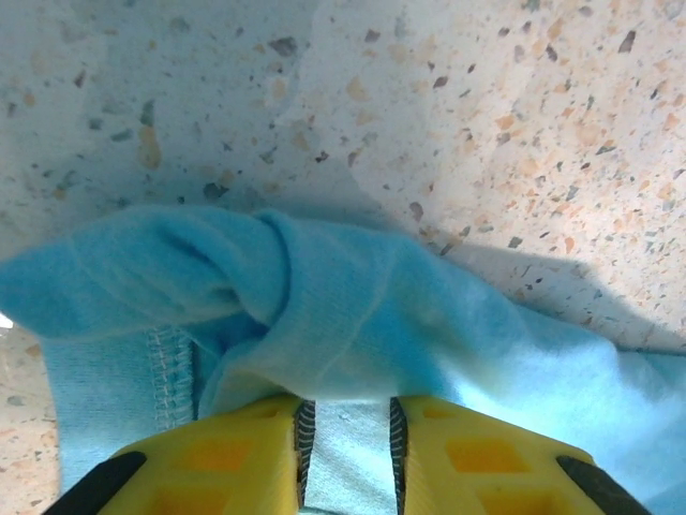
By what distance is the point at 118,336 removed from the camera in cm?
7.1

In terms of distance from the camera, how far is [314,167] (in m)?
0.07

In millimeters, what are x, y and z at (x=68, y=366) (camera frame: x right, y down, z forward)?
(-48, 19, 72)

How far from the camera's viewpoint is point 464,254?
0.281ft

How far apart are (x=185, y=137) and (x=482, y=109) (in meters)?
0.05

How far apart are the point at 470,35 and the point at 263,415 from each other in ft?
0.24

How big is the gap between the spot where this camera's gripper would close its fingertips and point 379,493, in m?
0.04

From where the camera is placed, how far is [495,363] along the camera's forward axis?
88mm

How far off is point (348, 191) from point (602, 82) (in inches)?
1.99

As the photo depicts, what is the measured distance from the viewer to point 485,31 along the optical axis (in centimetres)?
6.5

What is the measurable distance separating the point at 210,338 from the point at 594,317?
9.5 cm

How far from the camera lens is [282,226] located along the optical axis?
0.212 ft

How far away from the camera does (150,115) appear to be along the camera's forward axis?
58 mm

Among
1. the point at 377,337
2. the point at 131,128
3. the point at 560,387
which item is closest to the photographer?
the point at 131,128

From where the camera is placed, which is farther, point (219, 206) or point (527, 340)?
point (527, 340)

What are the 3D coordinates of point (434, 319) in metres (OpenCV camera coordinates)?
(0.017, 0.012, 0.079)

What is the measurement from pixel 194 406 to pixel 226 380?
0.58 inches

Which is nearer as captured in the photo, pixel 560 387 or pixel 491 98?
pixel 491 98

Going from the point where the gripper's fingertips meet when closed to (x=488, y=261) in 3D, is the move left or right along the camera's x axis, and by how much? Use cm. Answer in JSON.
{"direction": "right", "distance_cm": 3.0}

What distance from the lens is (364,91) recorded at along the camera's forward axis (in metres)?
0.06

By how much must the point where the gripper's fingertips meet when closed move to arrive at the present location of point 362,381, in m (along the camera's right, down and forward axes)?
(0.003, -0.009, -0.010)

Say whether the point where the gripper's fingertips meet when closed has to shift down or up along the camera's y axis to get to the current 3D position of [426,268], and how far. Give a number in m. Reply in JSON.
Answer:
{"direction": "up", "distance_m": 0.032}

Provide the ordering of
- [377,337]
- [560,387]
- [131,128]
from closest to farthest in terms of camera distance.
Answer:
[131,128] → [377,337] → [560,387]

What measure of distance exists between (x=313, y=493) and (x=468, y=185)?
0.09m

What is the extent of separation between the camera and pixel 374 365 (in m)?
0.08

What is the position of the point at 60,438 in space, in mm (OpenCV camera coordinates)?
(-55, 35, 80)
